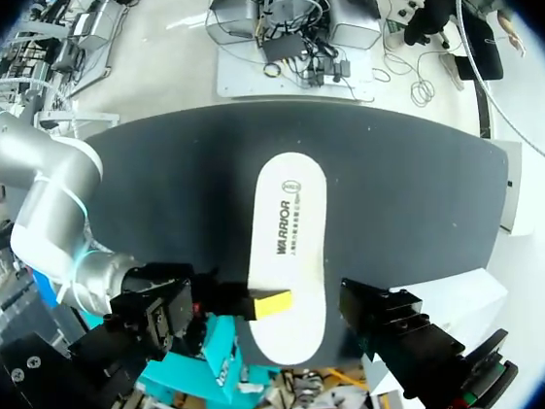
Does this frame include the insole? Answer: yes
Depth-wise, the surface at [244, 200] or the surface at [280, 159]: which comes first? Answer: the surface at [280, 159]
